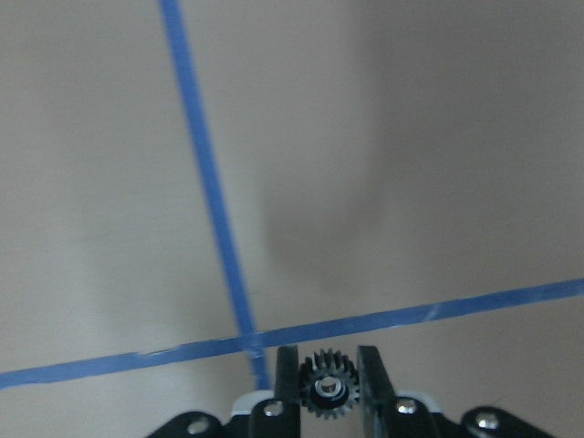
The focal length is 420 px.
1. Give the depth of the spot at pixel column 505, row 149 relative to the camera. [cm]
About 22.9cm
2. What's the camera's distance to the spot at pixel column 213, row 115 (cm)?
About 22.1cm
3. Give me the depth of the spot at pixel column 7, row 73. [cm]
About 21.4cm
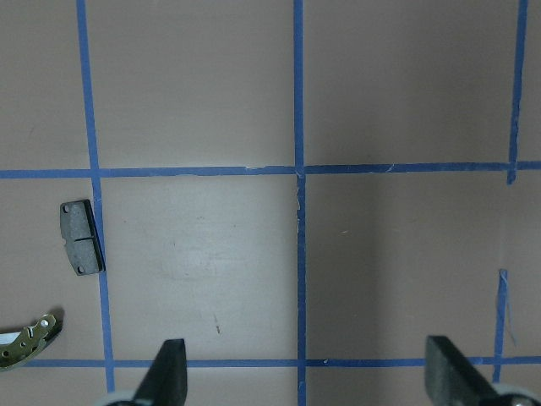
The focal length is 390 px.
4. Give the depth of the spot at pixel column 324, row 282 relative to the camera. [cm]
About 47.2cm
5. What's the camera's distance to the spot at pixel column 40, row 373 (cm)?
About 49.6cm
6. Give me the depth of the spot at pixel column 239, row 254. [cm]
About 46.9cm
